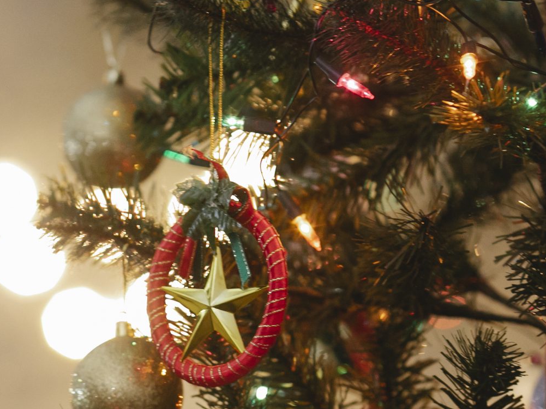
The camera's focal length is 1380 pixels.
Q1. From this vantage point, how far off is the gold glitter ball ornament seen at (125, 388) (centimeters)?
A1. 71.5

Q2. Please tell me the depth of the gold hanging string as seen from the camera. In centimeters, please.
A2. 78.1

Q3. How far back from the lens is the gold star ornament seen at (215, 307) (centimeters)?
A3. 67.2

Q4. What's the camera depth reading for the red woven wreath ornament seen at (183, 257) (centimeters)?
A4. 70.0

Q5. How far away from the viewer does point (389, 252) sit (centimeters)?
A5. 67.5

